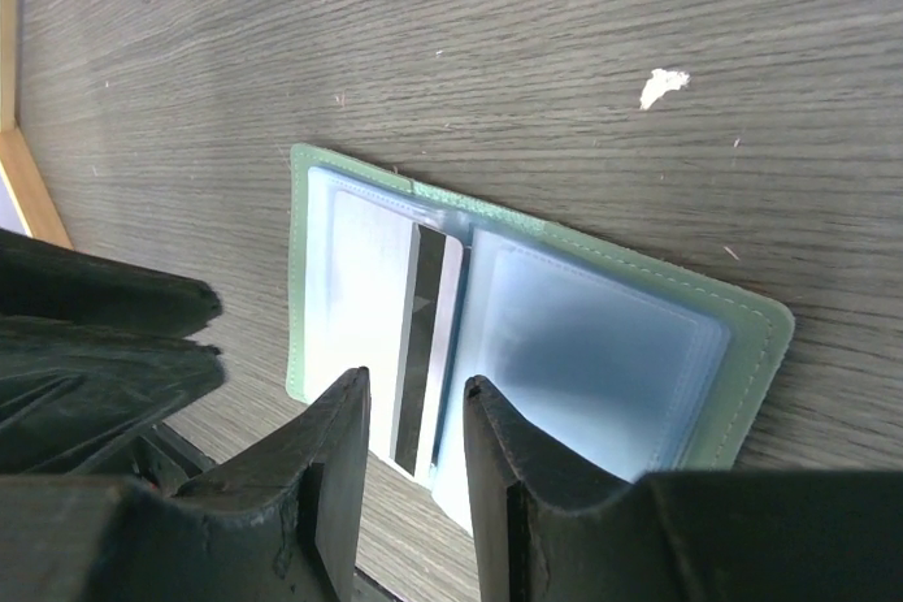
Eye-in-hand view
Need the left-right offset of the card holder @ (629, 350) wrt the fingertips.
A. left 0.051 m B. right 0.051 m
B. right 0.051 m
